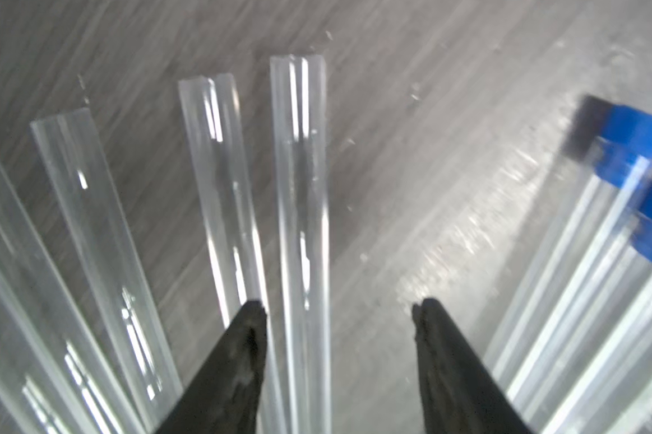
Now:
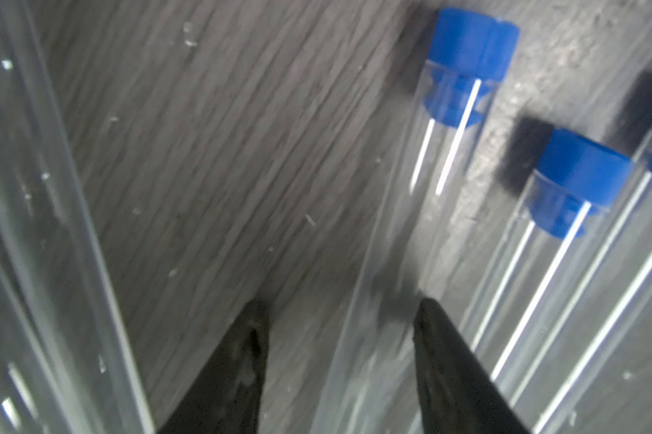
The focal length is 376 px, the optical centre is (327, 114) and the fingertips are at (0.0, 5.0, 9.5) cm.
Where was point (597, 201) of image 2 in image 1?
out of view
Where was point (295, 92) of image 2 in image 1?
[482, 139]
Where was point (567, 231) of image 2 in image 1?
out of view
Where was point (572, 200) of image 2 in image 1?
out of view
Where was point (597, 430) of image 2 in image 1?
out of view
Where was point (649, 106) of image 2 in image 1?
out of view
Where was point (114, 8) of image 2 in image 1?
[370, 66]
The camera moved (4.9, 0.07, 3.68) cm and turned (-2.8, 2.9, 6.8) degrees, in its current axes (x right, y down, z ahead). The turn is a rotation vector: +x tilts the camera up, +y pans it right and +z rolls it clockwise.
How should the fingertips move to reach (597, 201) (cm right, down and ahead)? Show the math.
Same point in image 1: out of view, so can't triangulate
Depth ≈ 7.7 cm
Right of the camera = (x − centre x) × depth ÷ focal length = (597 − 327) × 7.7 ÷ 376 = 5.5 cm
Down from the camera = (y − centre y) × depth ÷ focal length = (201 − 114) × 7.7 ÷ 376 = 1.8 cm
Offset = (right, down, depth) − fingertips = (5.5, 1.8, 7.7) − (0.0, 5.0, 9.5) = (5.5, -3.2, -1.8) cm
Between the fingers? no
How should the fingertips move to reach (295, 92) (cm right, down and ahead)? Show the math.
Same point in image 1: (482, 139)
Lens distortion: small
Without the rotation = (482, 139) rotated by (2.8, -2.9, -6.8) degrees = (461, 103)
Parallax in x = 461 − 295 = 166 px
Pixels from centre = 461 − 327 = 134 px
Depth = (focal length × move right − pixels from centre × move ahead) ÷ parallax = (376 × 4.9 − 134 × 3.68) ÷ 166 = (1842.4 − 493.12) ÷ 166 = 1349.28 ÷ 166 = 8.1 cm
Right of the camera = (x − centre x) × depth ÷ focal length = (295 − 327) × 8.1 ÷ 376 = -0.7 cm
Down from the camera = (y − centre y) × depth ÷ focal length = (92 − 114) × 8.1 ÷ 376 = -0.5 cm
Offset = (right, down, depth) − fingertips = (-0.7, -0.5, 8.1) − (0.0, 5.0, 9.5) = (-0.7, -5.5, -1.4) cm
Between the fingers? no
